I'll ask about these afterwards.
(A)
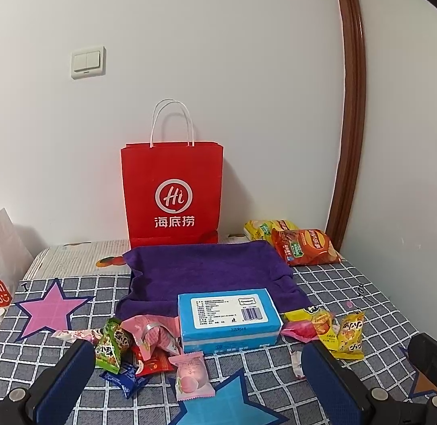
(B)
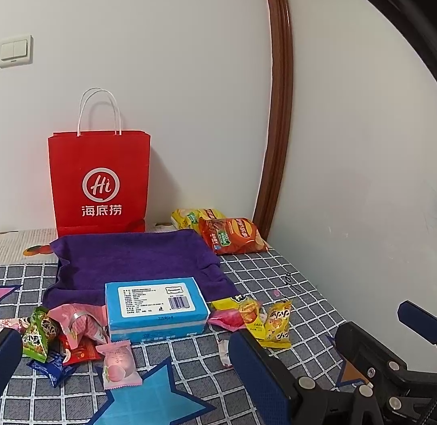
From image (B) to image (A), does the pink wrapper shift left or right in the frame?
right
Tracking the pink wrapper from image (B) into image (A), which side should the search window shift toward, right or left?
right
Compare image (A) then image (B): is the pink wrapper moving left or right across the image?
left
